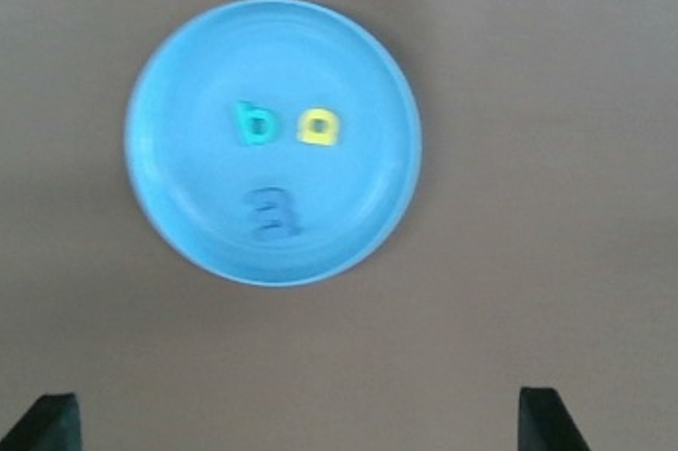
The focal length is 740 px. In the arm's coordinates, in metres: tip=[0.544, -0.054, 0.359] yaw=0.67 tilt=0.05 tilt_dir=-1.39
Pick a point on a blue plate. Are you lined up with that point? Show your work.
Blue plate: pixel (193, 67)
Where the gripper would land: (348, 144)
Error right in the picture ≈ -0.105 m
Error up in the picture ≈ 0.056 m
Picture right, in the arm's axes = (cos(yaw), sin(yaw)) = (cos(0.67), sin(0.67)) = (0.784, 0.621)
Picture up, in the arm's axes = (-sin(yaw), cos(yaw)) = (-0.621, 0.784)
Move = error right × picture right + error up × picture up = -0.105 × (0.784, 0.621) + 0.056 × (-0.621, 0.784) = (-0.117, -0.021) m
Goal = tip + move = (0.544, -0.054) + (-0.117, -0.021) = (0.427, -0.075) m
Length of the move = √((-0.117)² + (-0.021)²) = 0.119 m
Lined up (within 0.02 m)? 0.119 ≥ 0.02, so no
